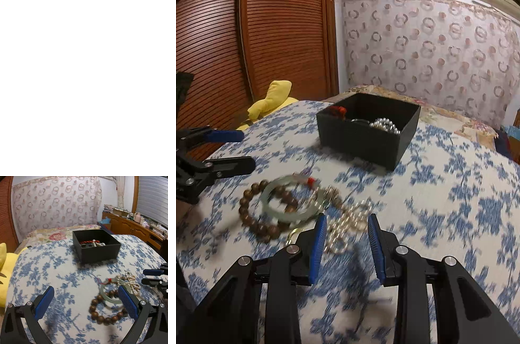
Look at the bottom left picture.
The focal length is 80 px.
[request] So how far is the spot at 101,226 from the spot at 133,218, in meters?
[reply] 0.893 m
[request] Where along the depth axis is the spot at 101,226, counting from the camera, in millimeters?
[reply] 1415 mm
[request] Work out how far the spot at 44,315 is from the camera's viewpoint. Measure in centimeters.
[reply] 11.7 cm
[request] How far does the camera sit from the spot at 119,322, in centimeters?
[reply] 10.8 cm
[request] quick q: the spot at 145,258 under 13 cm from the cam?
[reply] nope
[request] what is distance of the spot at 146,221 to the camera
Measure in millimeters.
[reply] 1141 mm
